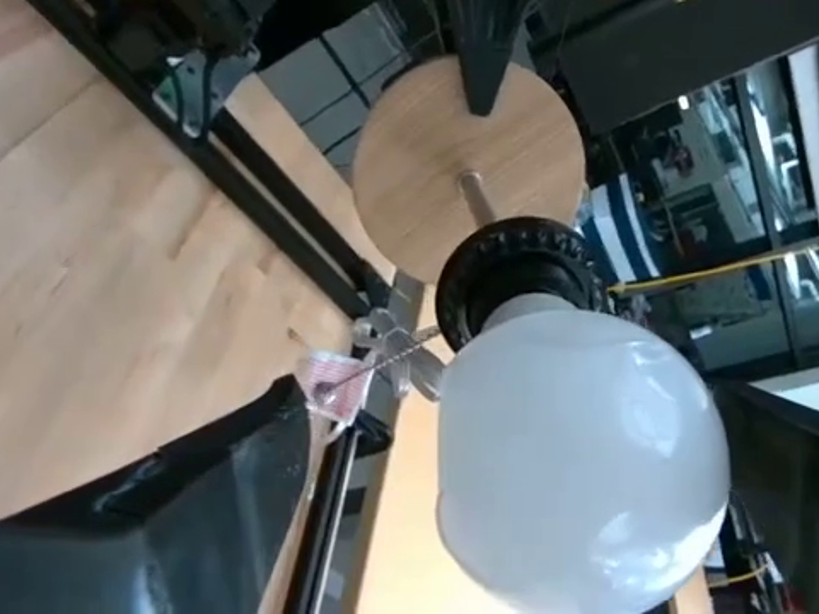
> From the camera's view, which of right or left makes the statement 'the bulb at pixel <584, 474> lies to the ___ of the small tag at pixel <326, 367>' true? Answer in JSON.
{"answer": "right"}
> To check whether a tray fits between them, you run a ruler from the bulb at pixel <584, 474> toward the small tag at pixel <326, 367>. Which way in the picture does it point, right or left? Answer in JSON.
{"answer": "left"}
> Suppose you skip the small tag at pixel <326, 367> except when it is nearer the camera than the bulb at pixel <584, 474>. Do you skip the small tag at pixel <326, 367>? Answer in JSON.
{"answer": "yes"}
